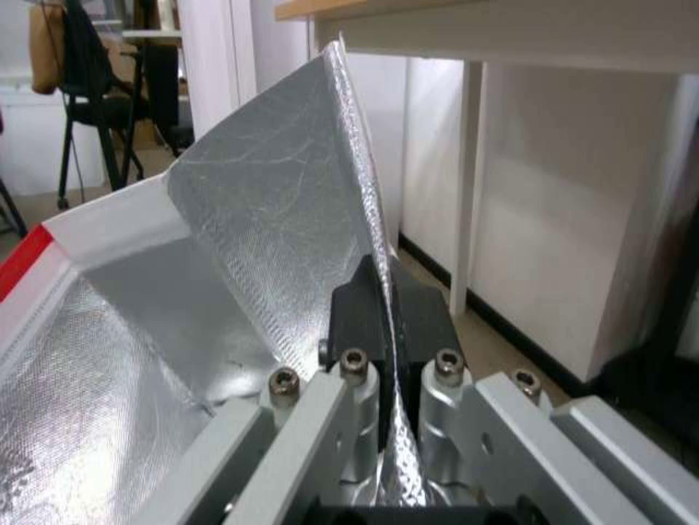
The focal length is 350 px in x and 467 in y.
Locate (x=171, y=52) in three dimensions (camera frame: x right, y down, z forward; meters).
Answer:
(-0.929, -0.820, 1.823)

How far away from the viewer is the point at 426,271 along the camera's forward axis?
1507mm

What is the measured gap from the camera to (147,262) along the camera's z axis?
0.223 m

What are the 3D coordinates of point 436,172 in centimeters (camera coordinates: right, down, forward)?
(33.5, -26.6, 138.0)

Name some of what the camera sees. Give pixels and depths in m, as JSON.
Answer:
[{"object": "bag", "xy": [292, 219], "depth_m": 0.205}]

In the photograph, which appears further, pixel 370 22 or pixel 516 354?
pixel 516 354

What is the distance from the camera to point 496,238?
115.2cm

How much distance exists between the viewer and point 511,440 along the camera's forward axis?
0.235ft

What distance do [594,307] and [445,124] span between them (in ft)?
2.181

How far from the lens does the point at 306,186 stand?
0.656 feet

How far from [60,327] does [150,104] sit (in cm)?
196.9

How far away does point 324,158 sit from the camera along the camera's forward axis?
0.195 m

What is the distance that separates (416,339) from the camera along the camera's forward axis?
102mm

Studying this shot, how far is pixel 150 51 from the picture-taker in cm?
174.9

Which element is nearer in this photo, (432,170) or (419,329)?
(419,329)

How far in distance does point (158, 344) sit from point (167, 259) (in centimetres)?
5.6

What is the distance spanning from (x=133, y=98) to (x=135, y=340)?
74.03 inches

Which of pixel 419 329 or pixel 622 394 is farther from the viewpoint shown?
pixel 622 394
